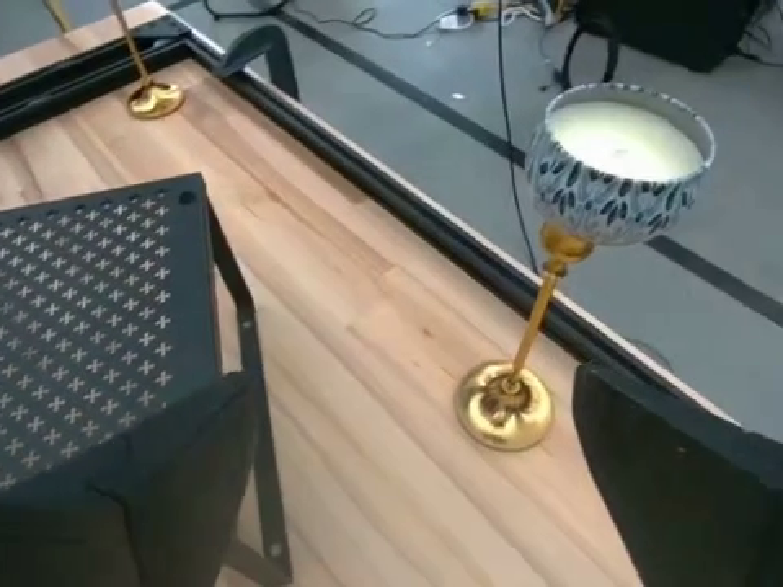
To approach the candle, should a gripper at the image's centre head left or right in the picture?
Options: left | right
right

If the photo were rotated a quarter turn clockwise, would the patterned bowl at x=609, y=209 end up nearer the top or bottom?
Options: top | bottom
bottom

From the camera's view, which side of the gripper is the candle not on, right or left?
Options: left | right
left

